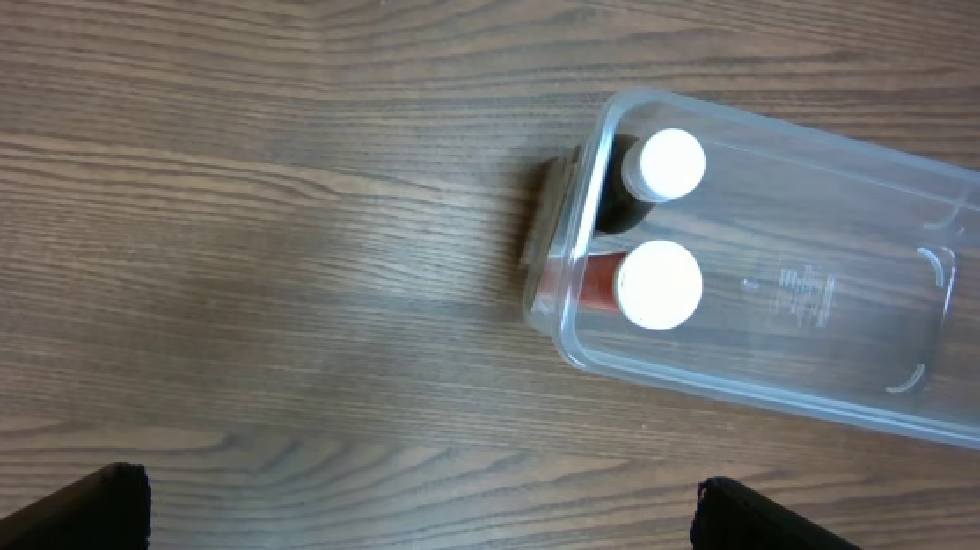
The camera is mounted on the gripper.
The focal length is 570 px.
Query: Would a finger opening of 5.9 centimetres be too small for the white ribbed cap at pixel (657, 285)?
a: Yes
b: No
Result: b
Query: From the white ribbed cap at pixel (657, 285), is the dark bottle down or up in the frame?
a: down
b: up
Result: b
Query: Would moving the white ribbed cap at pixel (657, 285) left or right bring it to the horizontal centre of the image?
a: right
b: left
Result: b
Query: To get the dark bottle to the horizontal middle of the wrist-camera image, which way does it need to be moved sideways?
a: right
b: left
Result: b
